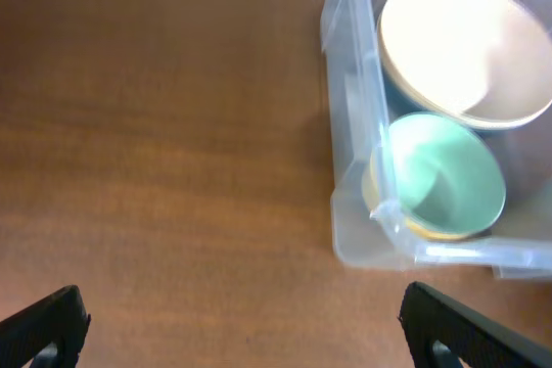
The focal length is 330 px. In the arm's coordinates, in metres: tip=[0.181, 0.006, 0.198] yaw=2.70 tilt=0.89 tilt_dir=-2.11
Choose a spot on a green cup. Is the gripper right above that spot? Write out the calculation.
Green cup: at (449, 177)
Where the gripper would land: (214, 324)
Offset right in the image ≈ 0.240 m
Offset up in the image ≈ 0.145 m
Image right, in the arm's axes = (cos(yaw), sin(yaw)) = (cos(2.70), sin(2.70)) = (-0.904, 0.427)
Image up, in the arm's axes = (-sin(yaw), cos(yaw)) = (-0.427, -0.904)
Move = offset right · image right + offset up · image up = 0.240 · (-0.904, 0.427) + 0.145 · (-0.427, -0.904) = (-0.279, -0.029) m
Target = tip + move = (0.181, 0.006) + (-0.279, -0.029) = (-0.098, -0.023) m
Length of the move = √((-0.279)² + (-0.029)²) = 0.281 m
Lined up (within 0.02 m)? 0.281 ≥ 0.02, so no
